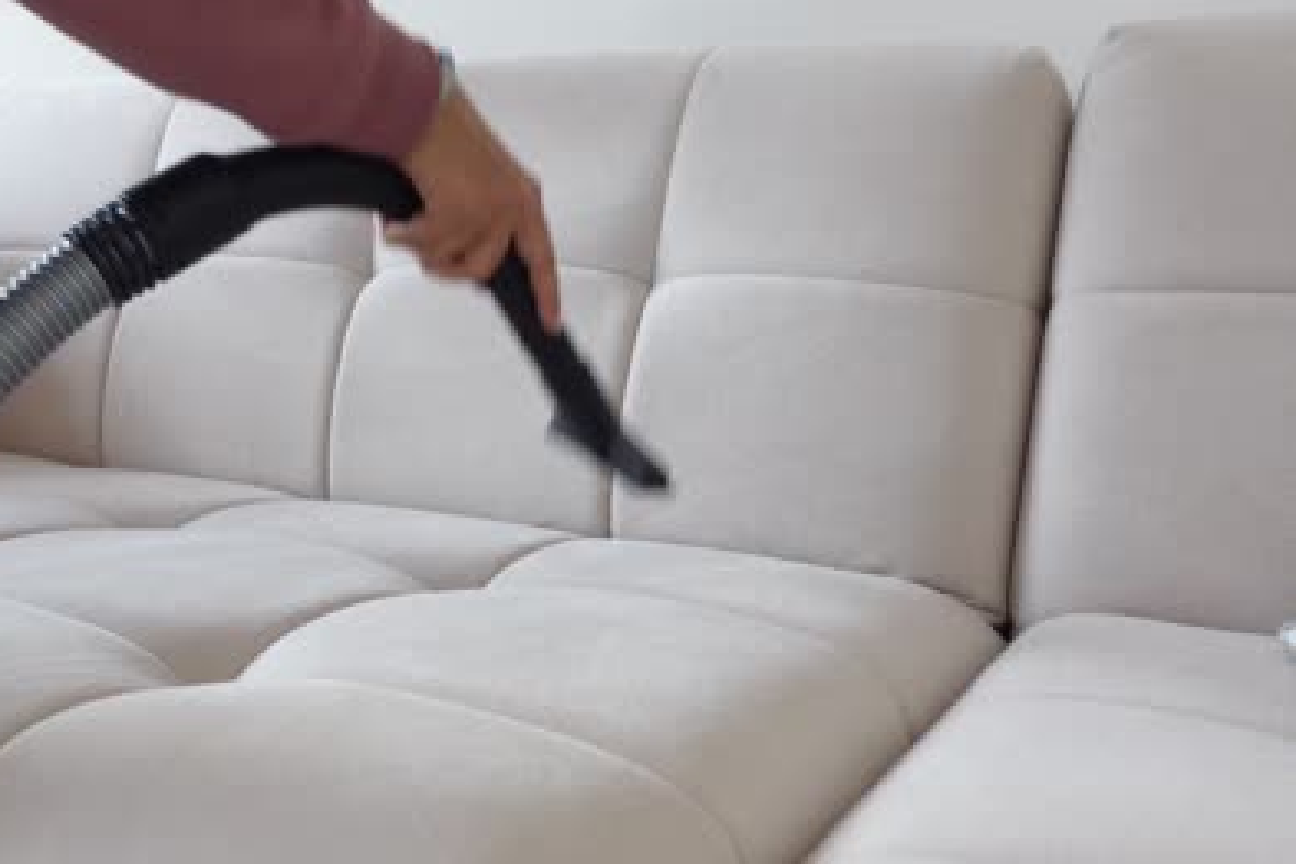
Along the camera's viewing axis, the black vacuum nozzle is 5 ft out.
